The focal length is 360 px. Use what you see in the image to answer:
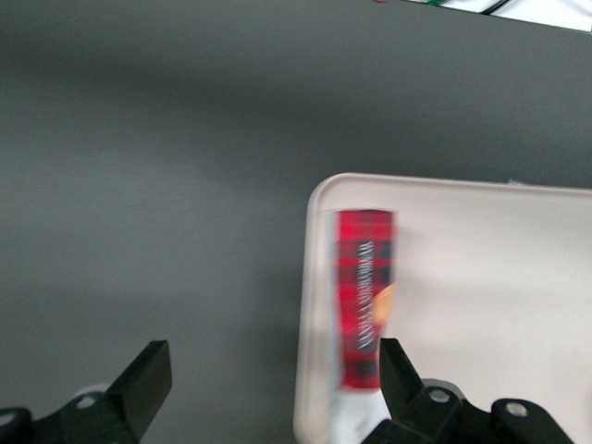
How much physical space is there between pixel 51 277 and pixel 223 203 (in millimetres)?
175

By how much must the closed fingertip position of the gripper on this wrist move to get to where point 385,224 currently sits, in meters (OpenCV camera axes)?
(0.071, -0.054, 0.079)

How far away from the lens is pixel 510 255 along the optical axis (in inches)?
13.63

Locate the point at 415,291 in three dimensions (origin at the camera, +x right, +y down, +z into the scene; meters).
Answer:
(0.112, 0.062, 0.343)

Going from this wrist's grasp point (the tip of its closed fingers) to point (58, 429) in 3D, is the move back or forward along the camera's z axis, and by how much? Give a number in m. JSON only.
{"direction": "back", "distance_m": 0.067}

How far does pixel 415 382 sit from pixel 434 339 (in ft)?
0.838

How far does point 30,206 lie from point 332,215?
0.284 m

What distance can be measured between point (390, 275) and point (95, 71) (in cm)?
32.0

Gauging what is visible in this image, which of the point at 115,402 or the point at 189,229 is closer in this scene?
the point at 115,402

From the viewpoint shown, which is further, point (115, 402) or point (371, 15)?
point (371, 15)

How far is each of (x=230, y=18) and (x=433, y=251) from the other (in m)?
0.293

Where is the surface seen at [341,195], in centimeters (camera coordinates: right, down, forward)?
(4.1, -3.0, 34.0)

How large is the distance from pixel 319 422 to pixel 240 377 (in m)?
0.086

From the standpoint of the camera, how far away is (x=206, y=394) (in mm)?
341

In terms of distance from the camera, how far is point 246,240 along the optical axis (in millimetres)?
339

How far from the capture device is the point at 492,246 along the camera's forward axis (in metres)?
0.345

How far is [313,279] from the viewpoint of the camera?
1.114ft

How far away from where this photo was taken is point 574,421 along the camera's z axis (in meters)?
0.352

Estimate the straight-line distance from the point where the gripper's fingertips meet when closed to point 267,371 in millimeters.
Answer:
199

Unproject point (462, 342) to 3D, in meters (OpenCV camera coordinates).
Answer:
(0.158, 0.112, 0.345)

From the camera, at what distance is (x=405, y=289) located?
0.343 meters

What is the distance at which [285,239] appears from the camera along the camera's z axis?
34.1cm

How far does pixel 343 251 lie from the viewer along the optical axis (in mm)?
241

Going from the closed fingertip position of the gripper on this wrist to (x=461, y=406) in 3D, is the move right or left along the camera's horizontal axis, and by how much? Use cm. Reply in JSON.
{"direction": "right", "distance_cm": 5.7}
